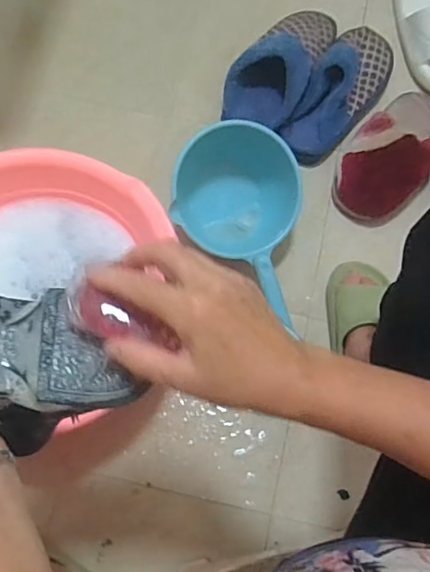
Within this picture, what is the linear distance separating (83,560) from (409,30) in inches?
40.19

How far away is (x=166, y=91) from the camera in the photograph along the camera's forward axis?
3.231 ft

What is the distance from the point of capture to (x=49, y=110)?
946mm

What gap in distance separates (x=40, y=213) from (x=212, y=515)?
488 mm

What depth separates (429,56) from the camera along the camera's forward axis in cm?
97.2

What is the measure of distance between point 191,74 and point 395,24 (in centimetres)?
38.2

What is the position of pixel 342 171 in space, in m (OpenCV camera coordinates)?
(0.207, -0.181, 0.905)

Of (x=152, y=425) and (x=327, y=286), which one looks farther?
(x=327, y=286)

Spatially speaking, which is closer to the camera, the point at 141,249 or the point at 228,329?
the point at 228,329

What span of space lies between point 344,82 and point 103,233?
0.464m

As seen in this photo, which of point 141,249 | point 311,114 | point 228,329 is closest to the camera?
point 228,329

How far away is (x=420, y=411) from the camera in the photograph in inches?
11.66

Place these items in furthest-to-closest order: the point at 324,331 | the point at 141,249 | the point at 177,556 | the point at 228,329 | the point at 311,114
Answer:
the point at 311,114, the point at 324,331, the point at 177,556, the point at 141,249, the point at 228,329

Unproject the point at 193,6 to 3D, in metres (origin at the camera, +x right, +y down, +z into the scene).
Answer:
(-0.041, -0.507, 1.059)

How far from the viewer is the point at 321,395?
1.023 ft

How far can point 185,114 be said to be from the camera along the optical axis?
3.164ft

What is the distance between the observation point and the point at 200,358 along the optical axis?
312 mm

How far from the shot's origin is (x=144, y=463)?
749 millimetres

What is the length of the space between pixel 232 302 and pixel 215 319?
17 mm

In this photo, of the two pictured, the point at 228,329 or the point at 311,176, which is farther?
the point at 311,176

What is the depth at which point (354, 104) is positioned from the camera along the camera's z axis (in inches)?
37.35

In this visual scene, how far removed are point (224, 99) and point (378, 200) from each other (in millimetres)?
307

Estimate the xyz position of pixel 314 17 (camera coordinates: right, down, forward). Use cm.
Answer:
(17.2, -45.7, 99.4)
